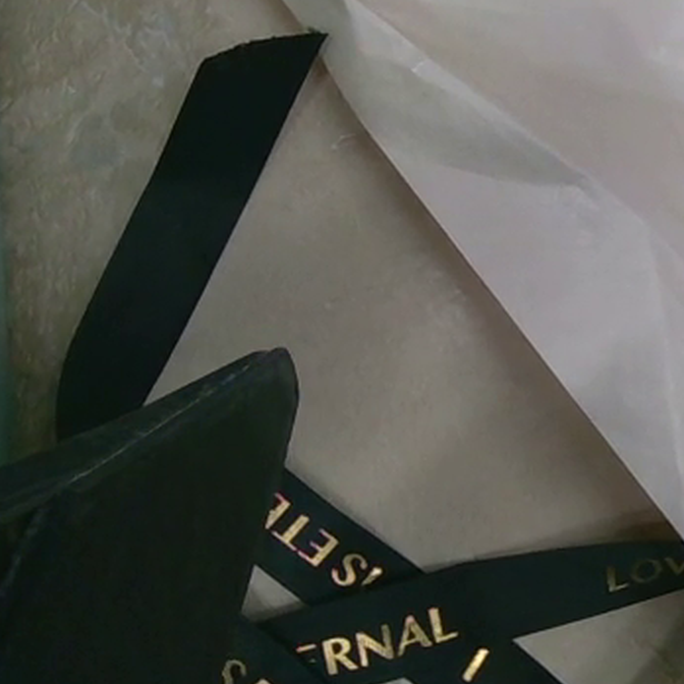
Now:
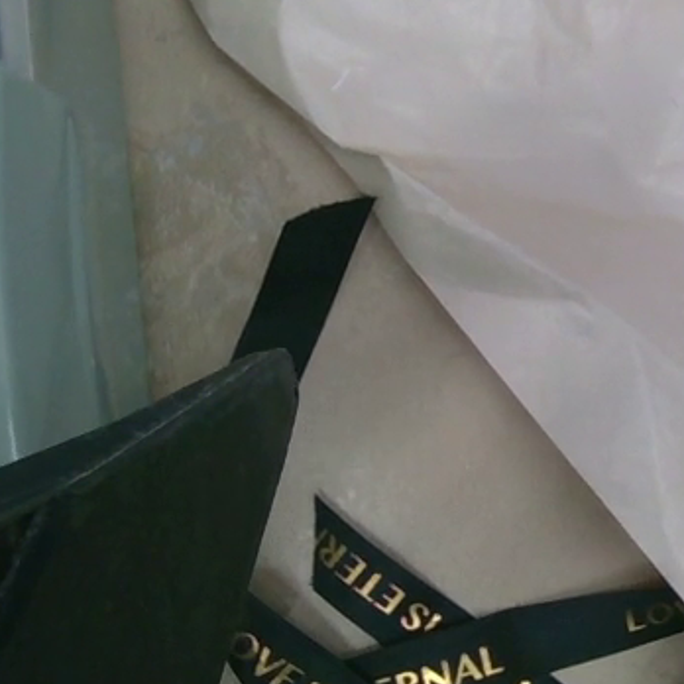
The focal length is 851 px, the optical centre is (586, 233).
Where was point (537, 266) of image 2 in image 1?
[530, 138]
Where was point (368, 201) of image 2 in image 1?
[316, 39]
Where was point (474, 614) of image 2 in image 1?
[423, 567]
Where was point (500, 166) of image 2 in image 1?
[482, 18]
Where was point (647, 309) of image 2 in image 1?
[653, 207]
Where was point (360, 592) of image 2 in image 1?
[281, 538]
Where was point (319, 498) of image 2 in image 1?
hidden
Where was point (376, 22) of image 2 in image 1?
out of view
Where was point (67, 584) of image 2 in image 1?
on the gripper
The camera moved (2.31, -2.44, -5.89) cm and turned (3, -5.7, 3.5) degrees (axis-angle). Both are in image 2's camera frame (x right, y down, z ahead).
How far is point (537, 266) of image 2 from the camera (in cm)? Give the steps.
Same point in image 1: (530, 138)
Lens distortion: small
Without the rotation = (530, 138) rotated by (-3, 5.7, -3.5) degrees = (610, 184)
Parallax in y = 184 - 266 = -82 px
Pixels from centre = 184 - 233 = -49 px
Depth = (focal length * move down - pixels from centre * move ahead) / parallax = (851 * (-2.44) - (-49) * (-5.89)) / (-82) = (-2076.44 - 288.61) / (-82) = -2365.05 / (-82) = 28.8 cm
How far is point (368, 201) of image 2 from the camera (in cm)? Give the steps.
Same point in image 1: (316, 39)
Lens distortion: small
Without the rotation = (316, 39) rotated by (-3, 5.7, -3.5) degrees = (399, 103)
Parallax in y = 103 - 201 = -98 px
Pixels from centre = 103 - 233 = -130 px
Depth = (focal length * move down - pixels from centre * move ahead) / parallax = (851 * (-2.44) - (-130) * (-5.89)) / (-98) = (-2076.44 - 765.7) / (-98) = -2842.14 / (-98) = 29.0 cm
